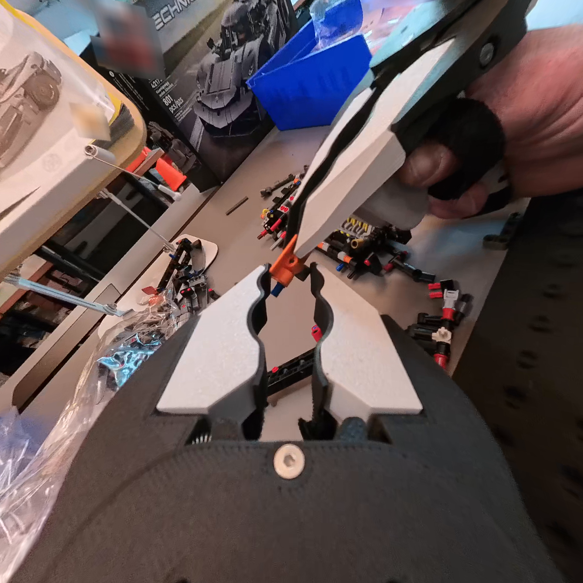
> Is the point at (454, 350) at less than 10 cm from the camera? (Y/N)
N
> How far do you reckon the point at (266, 140) is from the point at (459, 53)? Measure in cm.
54.0 cm
> What's the camera depth reading for the point at (459, 53)? Measure in cm.
8.6 cm
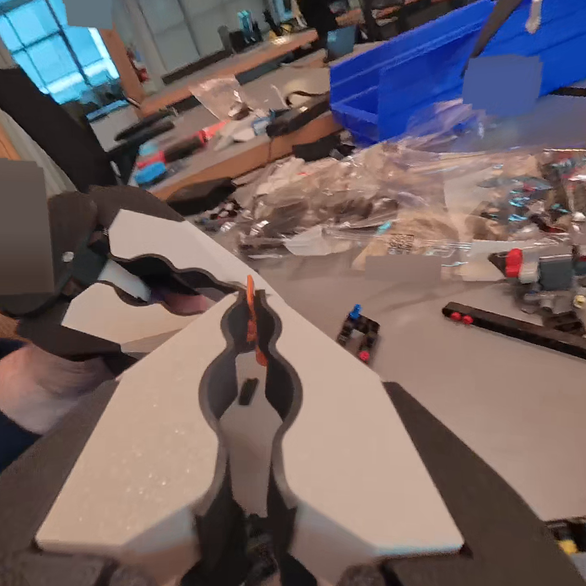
> Is the point at (367, 222) at less than 20 cm from the camera? (Y/N)
N
> How far do you reckon the point at (390, 420) is from the point at (417, 49)? Measure in cm.
77.0 cm
> What's the camera depth reading for the point at (421, 536)? Measure in cm.
6.4 cm
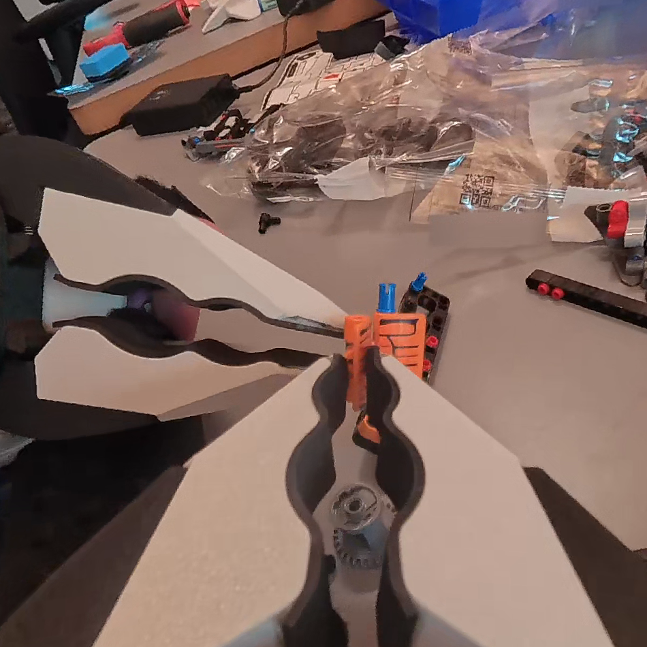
> Is the point at (235, 1) at less than 33 cm from the camera? (Y/N)
N
> How far do you reckon the point at (184, 362) is from the point at (235, 1)? Measure in cm.
75.6 cm
> What's the camera depth reading for the point at (184, 362)? Measure in cm.
16.7 cm
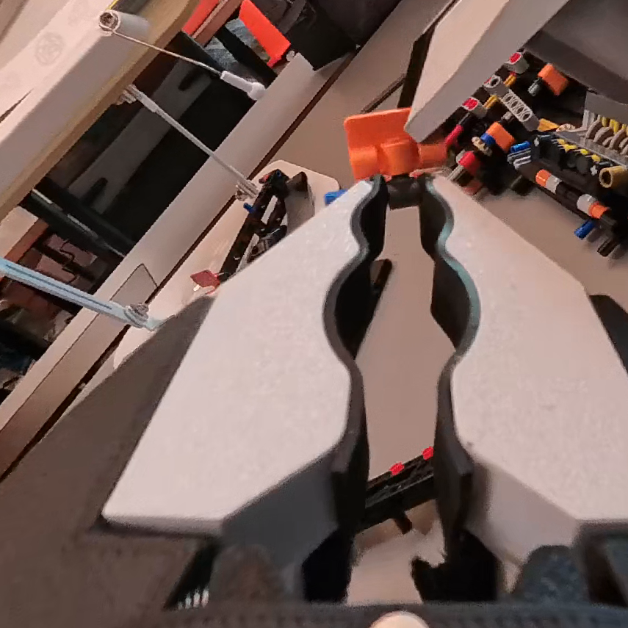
> Is the point at (23, 421) at less than 30 cm from the camera? (Y/N)
N
> How far do you reckon the point at (170, 28) is from the point at (311, 618)? Measure in cm.
37.1 cm
> What's the camera depth reading for the point at (610, 535)? Measure in cm.
6.1 cm
